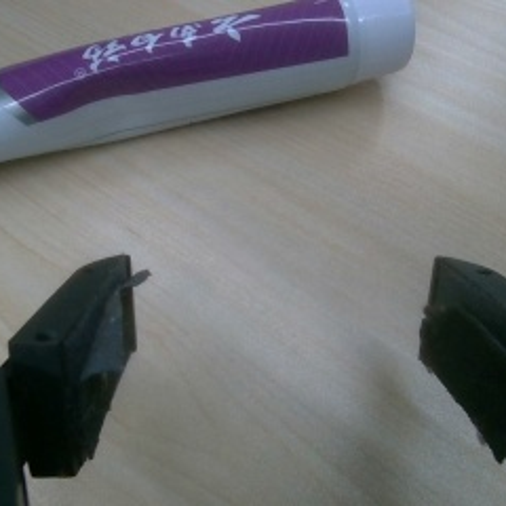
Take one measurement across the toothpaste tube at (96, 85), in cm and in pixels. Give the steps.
True size ≈ 2.8 cm
Edges: (88, 46), (109, 139)
Size in the image = sqrt((109 - 88)^2 + (139 - 46)^2) = 95 px
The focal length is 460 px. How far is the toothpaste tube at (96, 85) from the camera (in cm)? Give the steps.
Distance = focal length * true size / size in the image = 460 * 2.8 / 95 = 13.6 cm
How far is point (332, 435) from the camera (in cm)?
11.8
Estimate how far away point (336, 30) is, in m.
0.140
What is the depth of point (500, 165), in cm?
15.5
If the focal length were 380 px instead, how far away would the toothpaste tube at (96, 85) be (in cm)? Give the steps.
Distance = focal length * true size / size in the image = 380 * 2.8 / 95 = 11.2 cm
